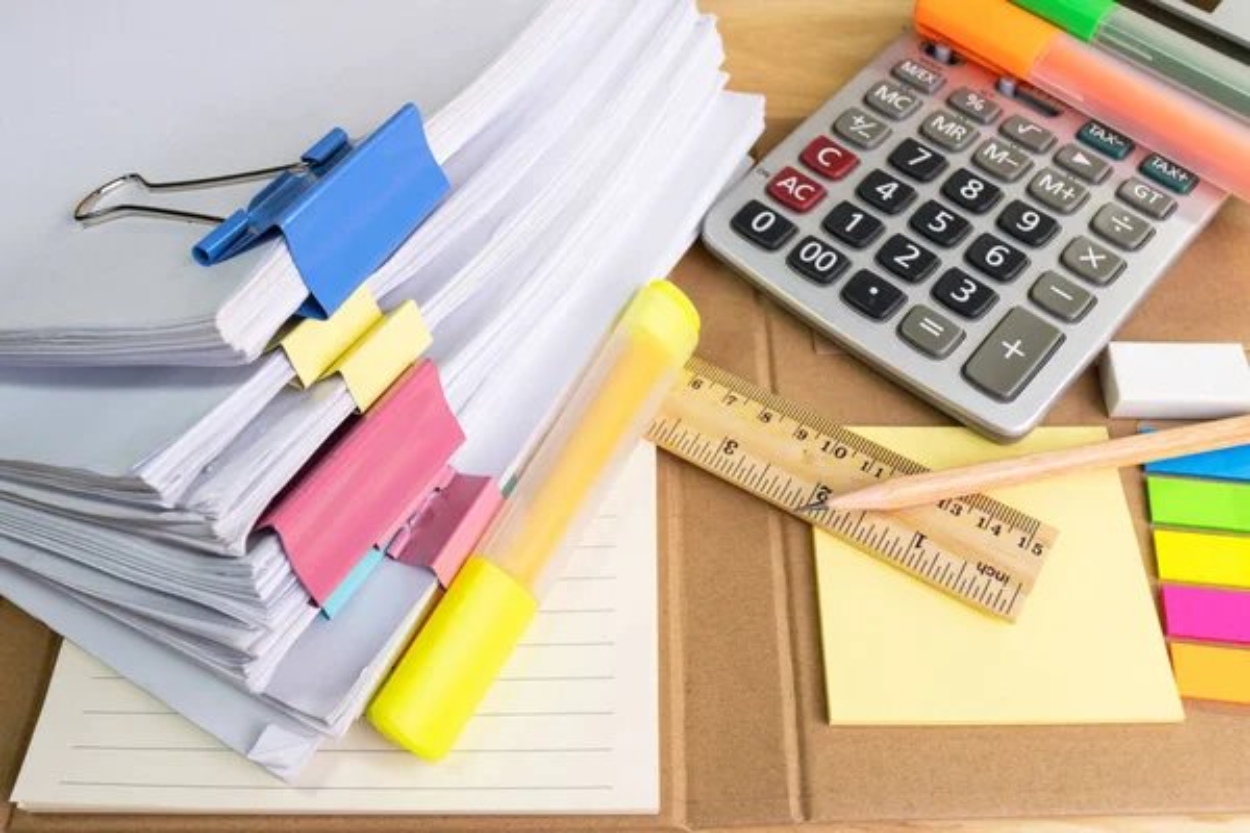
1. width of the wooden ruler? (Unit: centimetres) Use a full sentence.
From the image, the width of the wooden ruler is estimated at 2.3 centimetres.
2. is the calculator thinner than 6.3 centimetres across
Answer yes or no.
No.
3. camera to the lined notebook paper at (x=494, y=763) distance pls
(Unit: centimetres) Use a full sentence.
Seen from the camera, the lined notebook paper at (x=494, y=763) lies at a depth of 35.7 centimetres.
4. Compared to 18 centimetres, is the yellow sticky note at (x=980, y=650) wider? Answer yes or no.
No.
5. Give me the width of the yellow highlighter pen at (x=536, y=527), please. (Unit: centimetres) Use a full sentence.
Measured across, the yellow highlighter pen at (x=536, y=527) comes to 1.8 centimetres.
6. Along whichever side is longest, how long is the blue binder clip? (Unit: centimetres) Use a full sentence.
From one end to the other, the blue binder clip is roughly 7.2 centimetres.
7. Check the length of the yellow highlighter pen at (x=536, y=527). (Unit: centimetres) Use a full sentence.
A ruler laid along the yellow highlighter pen at (x=536, y=527) would read about 12.1 centimetres.
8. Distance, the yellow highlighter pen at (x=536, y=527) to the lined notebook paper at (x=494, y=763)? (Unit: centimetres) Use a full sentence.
The distance from the yellow highlighter pen at (x=536, y=527) to the lined notebook paper at (x=494, y=763) is 5.3 centimetres.
